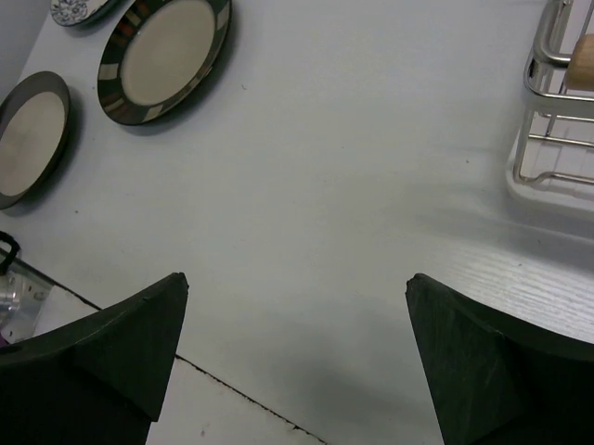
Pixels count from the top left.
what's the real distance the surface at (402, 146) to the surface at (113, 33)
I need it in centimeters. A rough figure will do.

Roughly 45cm in a straight line.

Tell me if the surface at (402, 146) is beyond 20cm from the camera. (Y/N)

Y

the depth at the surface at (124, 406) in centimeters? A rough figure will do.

Maybe 9cm.

